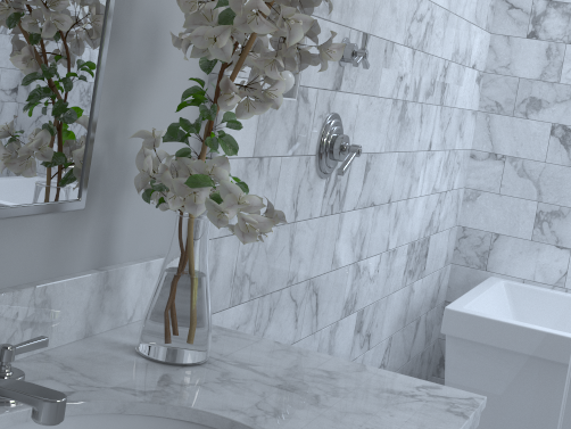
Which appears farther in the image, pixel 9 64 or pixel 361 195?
pixel 361 195

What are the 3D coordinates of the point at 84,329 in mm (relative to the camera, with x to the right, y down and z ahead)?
(-328, 187, 1671)

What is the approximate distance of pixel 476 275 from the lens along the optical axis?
591 centimetres

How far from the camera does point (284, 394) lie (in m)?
1.55

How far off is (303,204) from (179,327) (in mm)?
3296

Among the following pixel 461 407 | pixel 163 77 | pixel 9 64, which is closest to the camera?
pixel 9 64

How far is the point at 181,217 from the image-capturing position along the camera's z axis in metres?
1.61

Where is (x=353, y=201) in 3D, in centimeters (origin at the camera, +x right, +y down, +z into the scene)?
(34, -6, 509)

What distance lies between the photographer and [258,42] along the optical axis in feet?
5.24

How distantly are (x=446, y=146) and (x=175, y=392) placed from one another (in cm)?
454

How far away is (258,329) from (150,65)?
2.99 metres

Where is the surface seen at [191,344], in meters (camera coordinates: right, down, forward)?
(-0.15, 0.20, 1.61)

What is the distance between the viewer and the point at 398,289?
5374 millimetres

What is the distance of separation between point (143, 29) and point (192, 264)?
0.41 m

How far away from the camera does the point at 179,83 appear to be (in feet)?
6.02

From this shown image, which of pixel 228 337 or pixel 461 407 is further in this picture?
pixel 228 337

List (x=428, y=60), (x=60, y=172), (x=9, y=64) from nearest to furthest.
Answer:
(x=9, y=64), (x=60, y=172), (x=428, y=60)

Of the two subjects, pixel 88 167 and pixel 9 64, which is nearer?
pixel 9 64

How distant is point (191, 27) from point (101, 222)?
393 mm

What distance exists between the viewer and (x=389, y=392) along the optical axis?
165 centimetres

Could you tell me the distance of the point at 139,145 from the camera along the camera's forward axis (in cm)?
175

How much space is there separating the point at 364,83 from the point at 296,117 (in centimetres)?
50

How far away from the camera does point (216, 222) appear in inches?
58.6
